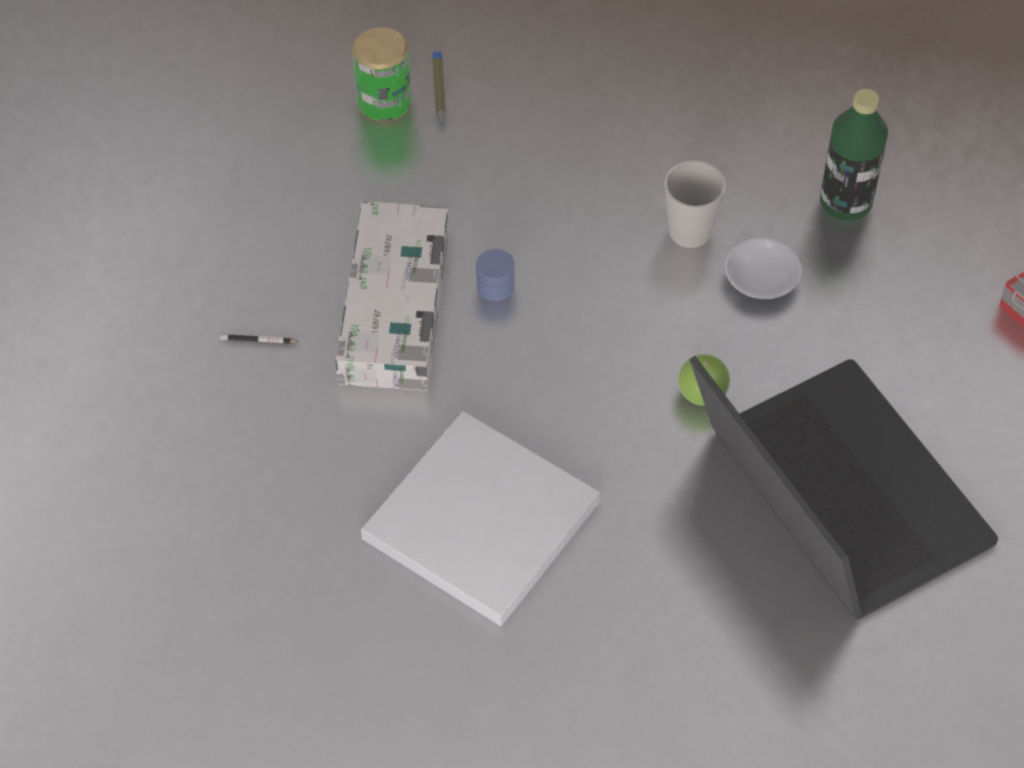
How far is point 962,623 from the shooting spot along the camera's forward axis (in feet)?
7.852

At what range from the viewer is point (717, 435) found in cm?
253.4

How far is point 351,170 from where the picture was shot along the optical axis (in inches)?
109.31

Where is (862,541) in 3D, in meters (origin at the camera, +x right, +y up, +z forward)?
(0.407, -0.183, 2.440)

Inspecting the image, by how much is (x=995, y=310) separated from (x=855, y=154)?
26.6 cm

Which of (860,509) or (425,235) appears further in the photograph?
(425,235)

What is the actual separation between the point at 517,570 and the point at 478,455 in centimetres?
16.3

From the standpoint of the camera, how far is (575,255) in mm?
2694

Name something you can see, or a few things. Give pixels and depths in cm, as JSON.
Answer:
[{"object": "can", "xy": [382, 73], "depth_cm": 274.3}, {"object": "box", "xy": [393, 296], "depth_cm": 259.5}]

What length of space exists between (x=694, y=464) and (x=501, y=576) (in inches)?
11.23

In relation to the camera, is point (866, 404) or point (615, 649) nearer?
point (615, 649)

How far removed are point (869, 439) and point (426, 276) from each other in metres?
0.579

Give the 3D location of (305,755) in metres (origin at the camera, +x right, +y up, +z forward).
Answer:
(-0.227, -0.408, 2.306)

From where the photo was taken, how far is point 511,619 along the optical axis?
7.872 ft

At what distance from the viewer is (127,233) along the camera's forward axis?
8.920 feet

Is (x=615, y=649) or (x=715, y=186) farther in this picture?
(x=715, y=186)

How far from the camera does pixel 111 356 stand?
260.9 centimetres

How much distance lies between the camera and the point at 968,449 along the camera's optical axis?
2.525m
